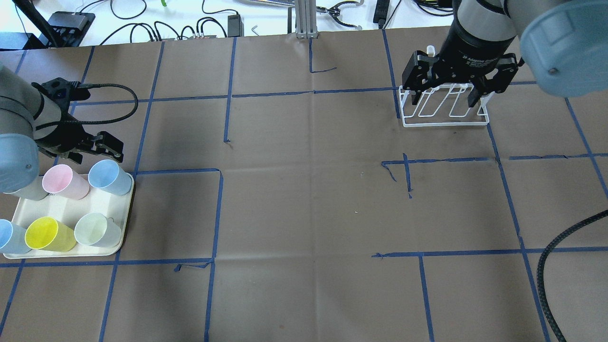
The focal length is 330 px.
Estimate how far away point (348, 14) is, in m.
1.214
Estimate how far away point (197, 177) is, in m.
0.894
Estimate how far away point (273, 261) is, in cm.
78.7
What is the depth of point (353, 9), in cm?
122.1
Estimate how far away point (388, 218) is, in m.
0.814
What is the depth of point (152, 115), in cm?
98.5
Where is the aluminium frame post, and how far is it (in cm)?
(306, 26), 102.9 cm
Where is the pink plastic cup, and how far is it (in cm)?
(59, 179), 85.9 cm
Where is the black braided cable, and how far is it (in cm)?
(575, 227), 33.9 cm
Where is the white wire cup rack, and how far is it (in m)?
(444, 105), 0.935 m
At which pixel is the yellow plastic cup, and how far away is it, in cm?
(44, 232), 80.1 cm
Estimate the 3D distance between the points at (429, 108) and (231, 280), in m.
0.698
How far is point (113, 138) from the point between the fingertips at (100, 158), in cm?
10.3
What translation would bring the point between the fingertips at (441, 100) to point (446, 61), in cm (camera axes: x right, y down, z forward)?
-3.9, -2.8, -11.3
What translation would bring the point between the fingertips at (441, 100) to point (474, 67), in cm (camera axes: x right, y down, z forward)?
-1.3, -1.4, -13.4
